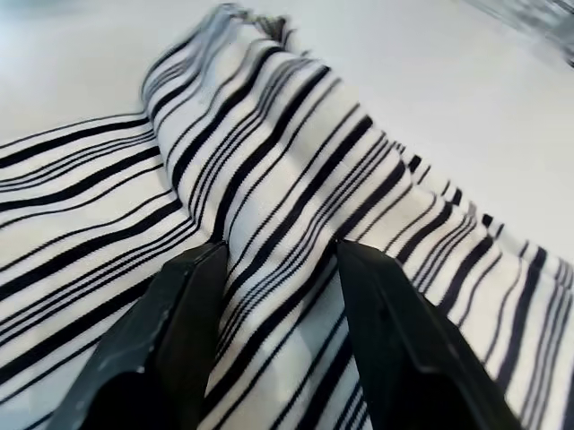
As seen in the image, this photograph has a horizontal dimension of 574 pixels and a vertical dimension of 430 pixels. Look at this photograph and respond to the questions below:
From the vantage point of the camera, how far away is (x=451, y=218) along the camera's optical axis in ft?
0.380

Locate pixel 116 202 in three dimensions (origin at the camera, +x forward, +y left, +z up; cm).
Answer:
(10.8, 6.7, 1.2)

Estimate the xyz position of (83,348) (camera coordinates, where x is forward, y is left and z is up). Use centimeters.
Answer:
(7.8, 5.8, -3.4)

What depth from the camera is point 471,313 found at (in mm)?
100

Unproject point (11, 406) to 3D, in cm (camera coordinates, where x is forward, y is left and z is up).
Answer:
(6.7, 7.0, -4.5)

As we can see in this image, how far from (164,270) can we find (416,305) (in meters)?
0.062

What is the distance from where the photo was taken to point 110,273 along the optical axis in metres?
0.092

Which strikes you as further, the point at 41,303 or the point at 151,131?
the point at 151,131

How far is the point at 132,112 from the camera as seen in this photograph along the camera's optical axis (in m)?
0.133

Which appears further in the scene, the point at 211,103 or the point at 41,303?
the point at 211,103

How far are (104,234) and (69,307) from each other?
2.8 centimetres

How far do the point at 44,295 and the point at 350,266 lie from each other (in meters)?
0.092

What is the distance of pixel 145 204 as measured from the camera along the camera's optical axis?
0.109 m

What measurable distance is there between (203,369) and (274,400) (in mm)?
25

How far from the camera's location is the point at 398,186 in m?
0.104

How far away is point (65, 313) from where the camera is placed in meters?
0.081

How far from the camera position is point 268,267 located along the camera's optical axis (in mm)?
98

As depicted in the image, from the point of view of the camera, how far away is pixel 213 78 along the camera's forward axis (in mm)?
115

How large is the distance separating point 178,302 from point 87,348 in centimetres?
4.1
